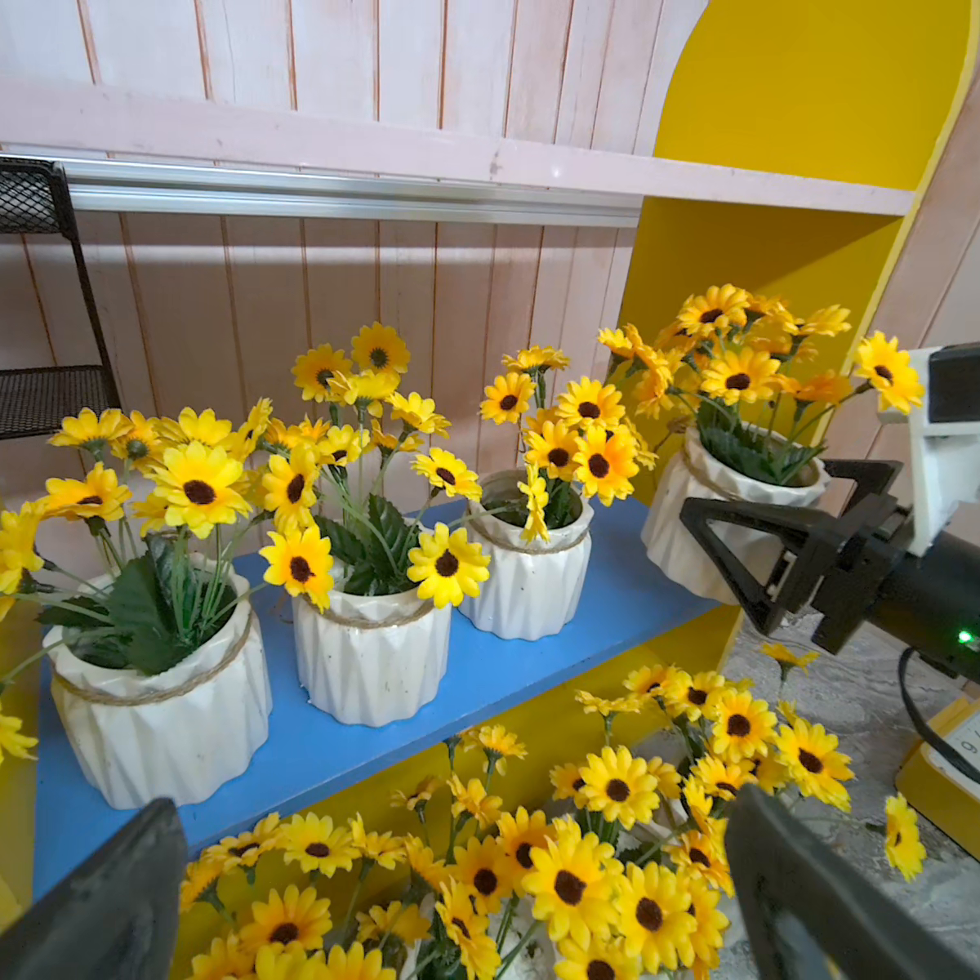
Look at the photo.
Which half of the frame is the worse place to drop a tool that must not touch the part of the blue board at (318,757), left or right?
[A] right [B] left
-> B
Mirror this picture across its horizontal midline: is the blue board at (318,757) now left or right of centre?
[A] right [B] left
-> B
